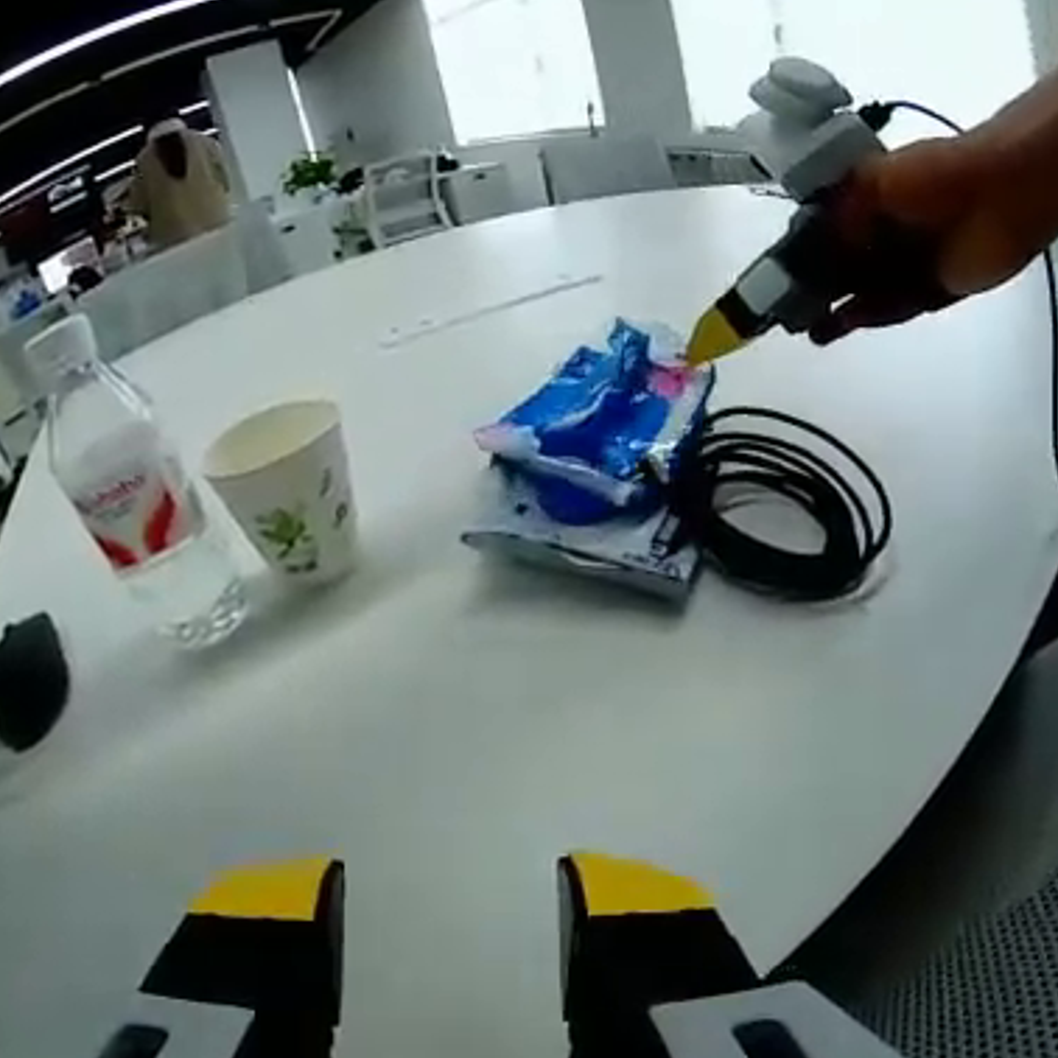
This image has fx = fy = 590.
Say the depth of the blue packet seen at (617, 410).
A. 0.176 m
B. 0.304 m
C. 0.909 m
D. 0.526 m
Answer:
B. 0.304 m
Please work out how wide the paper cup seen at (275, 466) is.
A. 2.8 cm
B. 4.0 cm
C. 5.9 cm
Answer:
C. 5.9 cm
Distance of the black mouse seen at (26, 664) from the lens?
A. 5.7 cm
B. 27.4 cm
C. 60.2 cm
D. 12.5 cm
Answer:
B. 27.4 cm
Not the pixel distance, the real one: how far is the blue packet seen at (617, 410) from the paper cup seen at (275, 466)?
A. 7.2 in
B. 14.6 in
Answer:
A. 7.2 in
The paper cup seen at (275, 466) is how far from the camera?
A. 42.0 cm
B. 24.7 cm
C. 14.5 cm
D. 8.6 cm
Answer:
B. 24.7 cm
